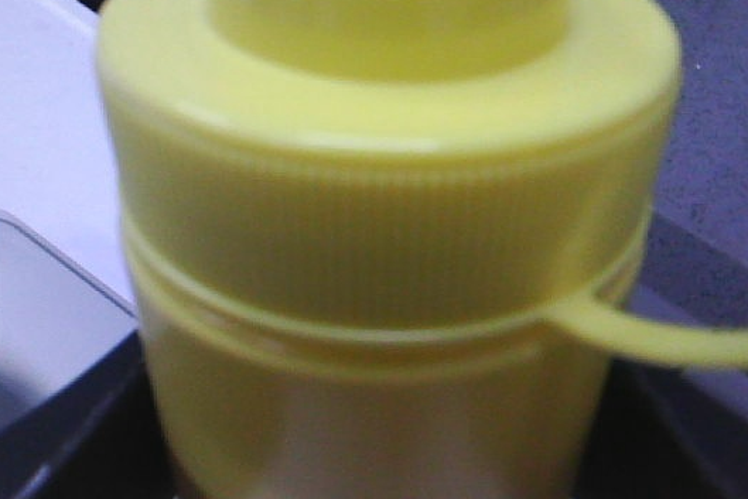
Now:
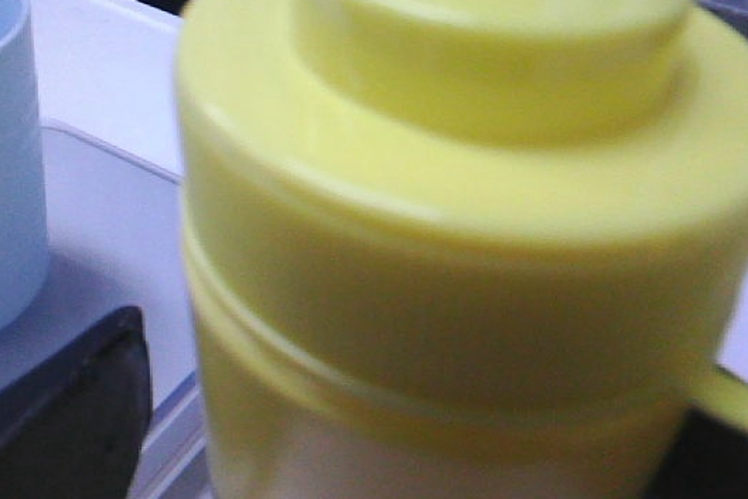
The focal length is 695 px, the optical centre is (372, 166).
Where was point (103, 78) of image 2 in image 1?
[60, 120]
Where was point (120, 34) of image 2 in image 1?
[83, 64]
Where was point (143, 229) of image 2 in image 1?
[77, 356]
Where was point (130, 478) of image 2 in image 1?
on the gripper
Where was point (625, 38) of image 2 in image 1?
moved
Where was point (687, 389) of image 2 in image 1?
on the gripper
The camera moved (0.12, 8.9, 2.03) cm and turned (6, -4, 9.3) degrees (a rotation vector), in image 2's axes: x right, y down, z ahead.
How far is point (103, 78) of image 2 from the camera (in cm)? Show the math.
Same point in image 1: (60, 120)
Lens distortion: small
Corrected for the turn = (60, 120) rotated by (-6, 4, -9.3) degrees = (118, 239)
Shift in y = 239 - 78 = 161 px
Pixels from centre = 239 - 166 = 73 px
Depth = (focal length · move down - pixels from centre · move ahead) / shift = (695 · 8.9 - 73 · 2.03) / 161 = (6185.5 - 148.19) / 161 = 6037.31 / 161 = 37.5 cm
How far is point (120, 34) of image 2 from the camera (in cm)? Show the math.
Same point in image 1: (83, 64)
Lens distortion: small
Corrected for the turn = (83, 64) rotated by (-6, 4, -9.3) degrees = (133, 181)
Shift in y = 181 - 34 = 147 px
Pixels from centre = 181 - 166 = 15 px
Depth = (focal length · move down - pixels from centre · move ahead) / shift = (695 · 8.9 - 15 · 2.03) / 147 = (6185.5 - 30.45) / 147 = 6155.05 / 147 = 41.9 cm
